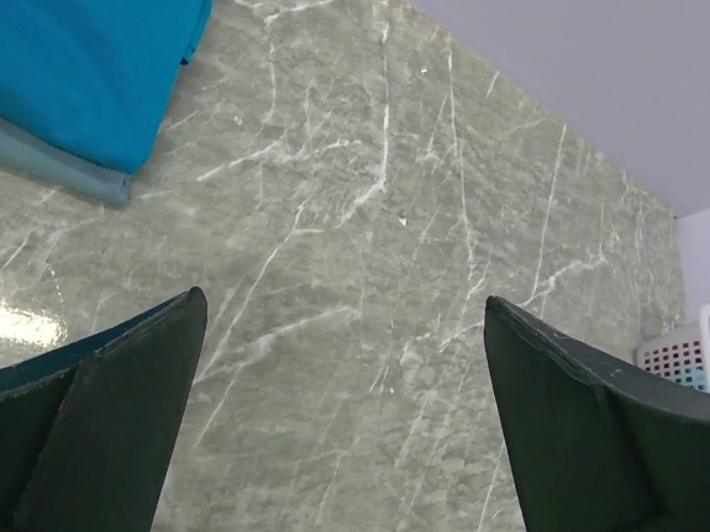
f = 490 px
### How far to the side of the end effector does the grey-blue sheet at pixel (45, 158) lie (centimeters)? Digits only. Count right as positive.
-18.4

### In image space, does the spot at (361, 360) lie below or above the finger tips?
below

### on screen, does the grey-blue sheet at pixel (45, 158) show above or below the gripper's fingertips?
above

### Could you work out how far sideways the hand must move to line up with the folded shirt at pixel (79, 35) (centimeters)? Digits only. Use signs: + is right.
-16.0

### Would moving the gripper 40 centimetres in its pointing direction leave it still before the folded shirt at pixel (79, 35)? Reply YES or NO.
NO

